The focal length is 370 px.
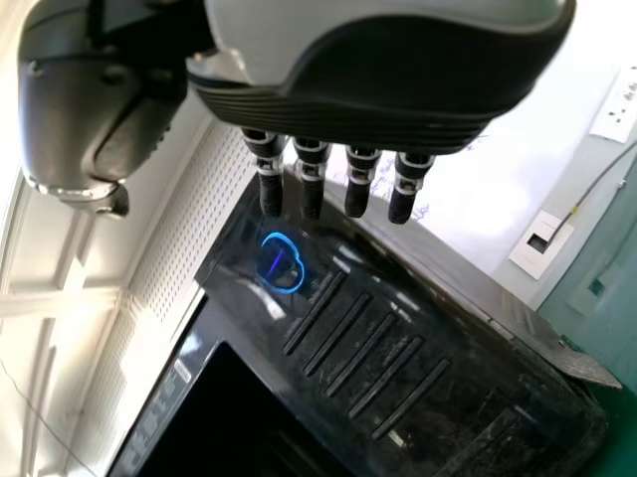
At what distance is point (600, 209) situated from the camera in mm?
537

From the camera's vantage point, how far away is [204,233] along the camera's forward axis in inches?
41.40

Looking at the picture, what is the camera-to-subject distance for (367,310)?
19.0 cm

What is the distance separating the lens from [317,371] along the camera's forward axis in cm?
19.8

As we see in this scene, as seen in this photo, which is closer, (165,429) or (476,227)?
(165,429)

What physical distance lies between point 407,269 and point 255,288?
9.5 centimetres

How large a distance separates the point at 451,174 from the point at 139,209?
2.921ft

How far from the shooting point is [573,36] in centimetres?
64.1

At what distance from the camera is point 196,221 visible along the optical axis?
3.492 feet

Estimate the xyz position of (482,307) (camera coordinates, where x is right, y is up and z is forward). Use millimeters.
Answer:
(84, -53, 191)

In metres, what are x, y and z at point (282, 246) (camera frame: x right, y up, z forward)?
(-0.030, -0.019, 0.217)

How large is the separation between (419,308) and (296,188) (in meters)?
0.10

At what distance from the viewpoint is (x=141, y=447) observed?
30.3cm

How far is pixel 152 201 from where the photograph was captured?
1.05 m

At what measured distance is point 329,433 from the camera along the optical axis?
19.2 cm

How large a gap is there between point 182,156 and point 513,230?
0.93m

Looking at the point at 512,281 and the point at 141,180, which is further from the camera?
the point at 141,180

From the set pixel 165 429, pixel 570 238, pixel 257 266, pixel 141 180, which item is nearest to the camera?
pixel 257 266

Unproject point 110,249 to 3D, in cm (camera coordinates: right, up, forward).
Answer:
(-68.9, -11.0, 100.2)

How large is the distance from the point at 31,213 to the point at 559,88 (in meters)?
1.24

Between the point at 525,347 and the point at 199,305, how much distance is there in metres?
0.23

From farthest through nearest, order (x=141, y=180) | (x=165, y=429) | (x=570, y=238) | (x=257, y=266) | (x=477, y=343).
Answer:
(x=141, y=180)
(x=570, y=238)
(x=165, y=429)
(x=257, y=266)
(x=477, y=343)

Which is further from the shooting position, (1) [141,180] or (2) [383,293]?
(1) [141,180]
